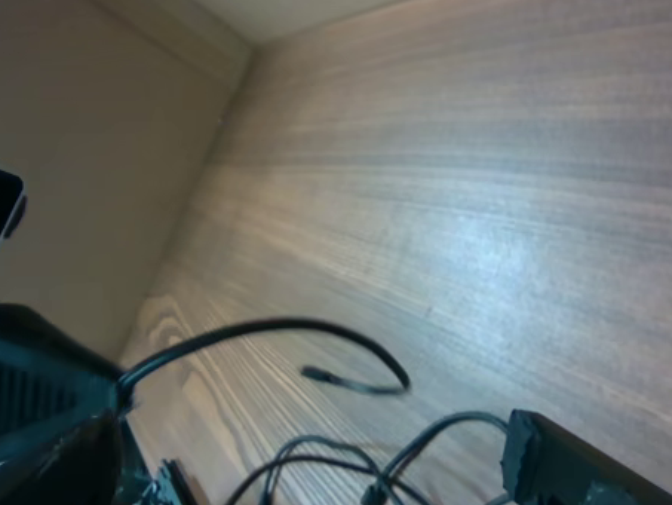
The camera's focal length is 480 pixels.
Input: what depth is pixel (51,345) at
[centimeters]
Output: roughly 17.5 cm
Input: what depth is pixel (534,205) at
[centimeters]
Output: roughly 40.9 cm
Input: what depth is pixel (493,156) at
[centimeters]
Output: roughly 45.8 cm
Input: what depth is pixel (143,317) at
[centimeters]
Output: roughly 99.4 cm
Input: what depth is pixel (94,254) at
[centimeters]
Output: roughly 95.0 cm
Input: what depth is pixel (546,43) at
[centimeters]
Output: roughly 45.9 cm
